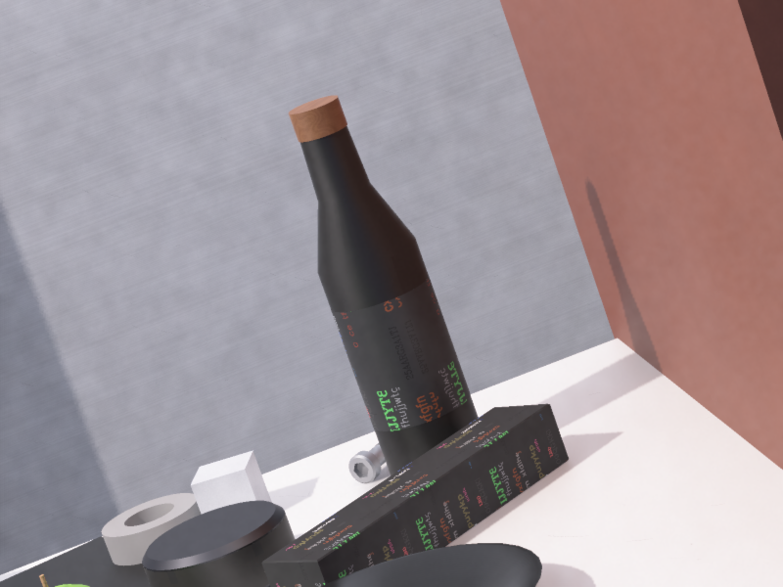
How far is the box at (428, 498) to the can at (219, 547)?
Measured point to point, the box at (428, 498) and the can at (219, 547) are 12 centimetres apart.

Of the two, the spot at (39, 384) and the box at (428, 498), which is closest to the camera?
Checking the spot at (39, 384) against the box at (428, 498), the one with less depth is the box at (428, 498).

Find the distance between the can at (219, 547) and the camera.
The can at (219, 547) lies at roughly 173 centimetres from the camera.

